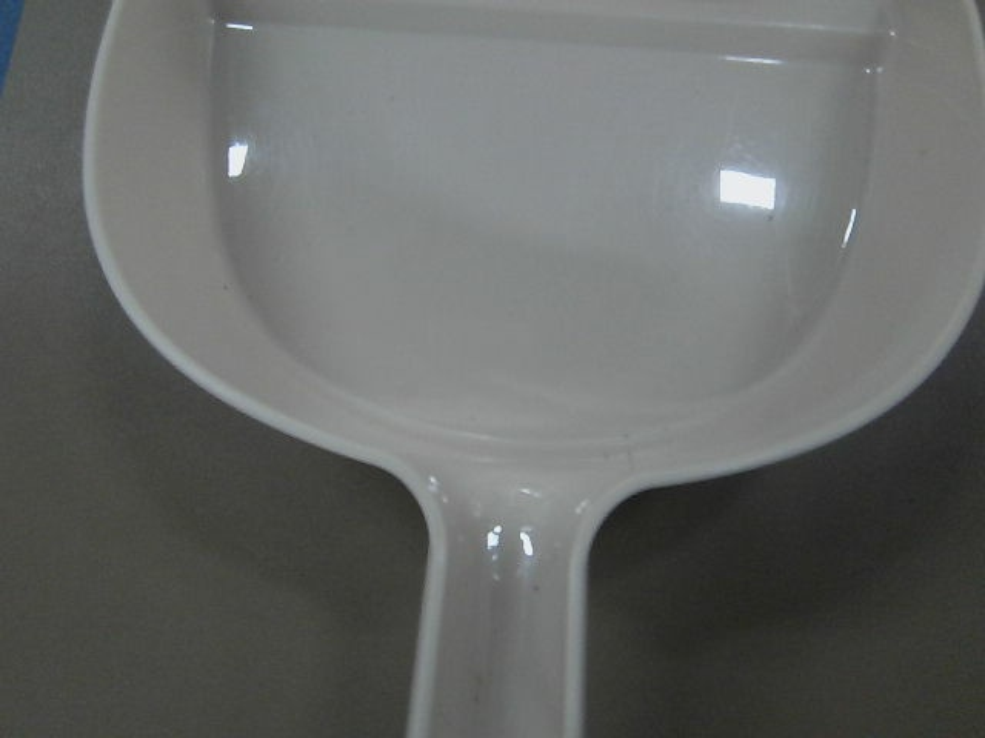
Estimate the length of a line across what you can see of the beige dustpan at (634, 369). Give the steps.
Actual size ≈ 17.2 cm
Opposite edges: (179, 369), (933, 369)
Apparent size = 933 - 179 = 754 px
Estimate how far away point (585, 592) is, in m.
0.196
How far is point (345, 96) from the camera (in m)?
0.220
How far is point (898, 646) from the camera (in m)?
0.193
